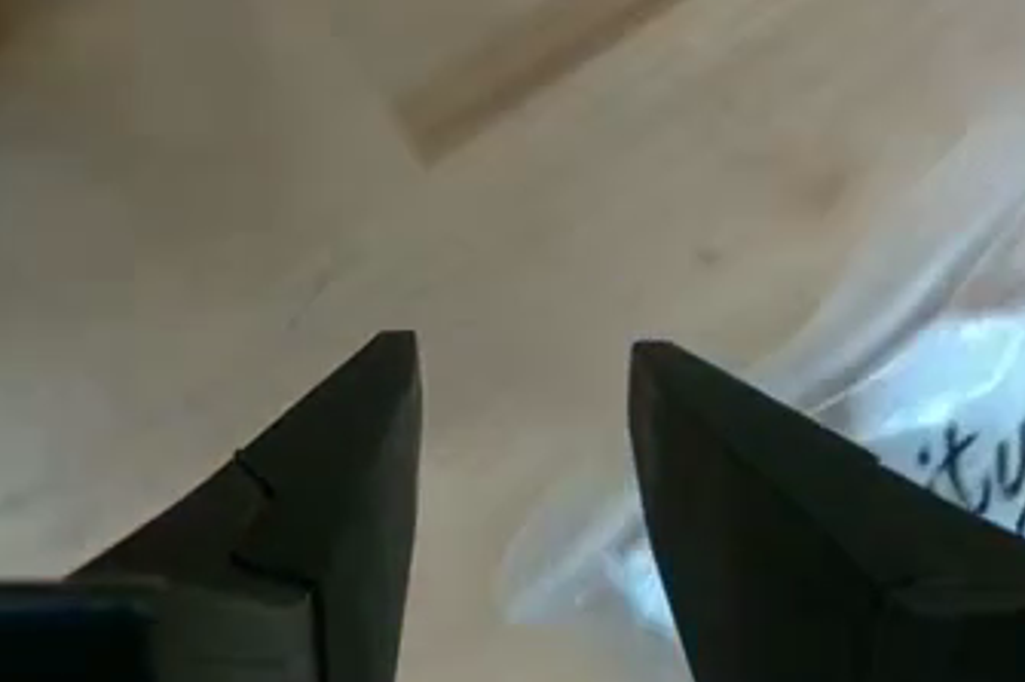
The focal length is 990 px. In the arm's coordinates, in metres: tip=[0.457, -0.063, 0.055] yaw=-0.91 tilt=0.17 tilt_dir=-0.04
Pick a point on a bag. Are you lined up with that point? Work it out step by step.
Bag: pixel (1011, 423)
Where the gripper would land: (480, 284)
Gap right in the image ≈ 0.082 m
Gap up in the image ≈ -0.023 m
Image right, in the arm's axes = (cos(yaw), sin(yaw)) = (cos(-0.91), sin(-0.91)) = (0.614, -0.790)
Image up, in the arm's axes = (-sin(yaw), cos(yaw)) = (0.790, 0.614)
Move = gap right × image right + gap up × image up = 0.082 × (0.614, -0.790) + (-0.023) × (0.790, 0.614) = (0.032, -0.079) m
Goal = tip + move = (0.457, -0.063) + (0.032, -0.079) = (0.489, -0.142) m
Distance to move = √(0.032² + (-0.079)²) = 0.085 m
Lined up (within 0.02 m)? 0.085 ≥ 0.02, so no
